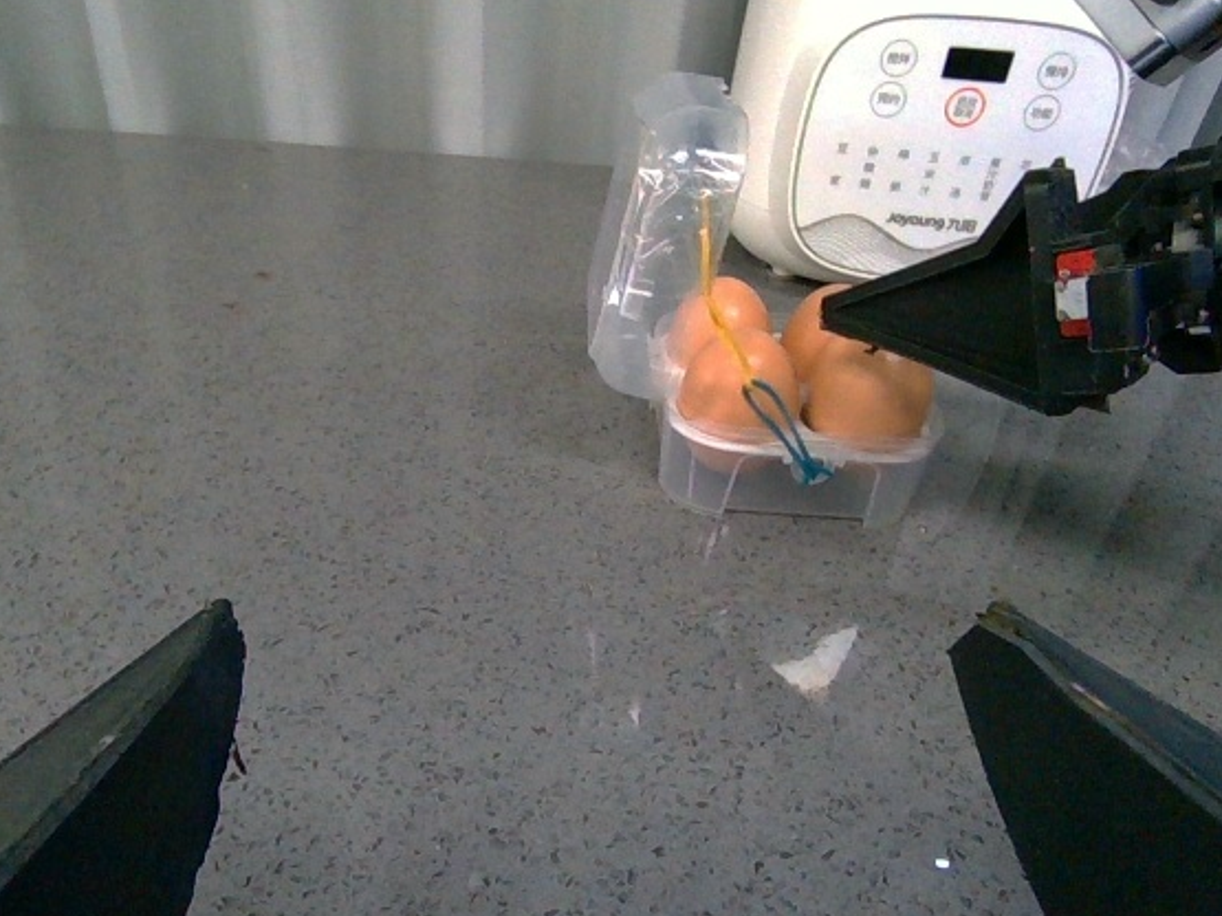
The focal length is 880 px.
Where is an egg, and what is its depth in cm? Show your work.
Position in the image: (866, 397)
Endpoints: (810, 378), (925, 416)
Apparent span = sqrt((925 - 810)**2 + (416 - 378)**2) = 121 px
Real span ~ 4.2 cm
Depth = focal length * real span / apparent span = 880 * 4.2 / 121 = 30.5 cm
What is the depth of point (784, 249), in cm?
49.9
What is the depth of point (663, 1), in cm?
68.1
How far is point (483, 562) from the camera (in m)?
0.296
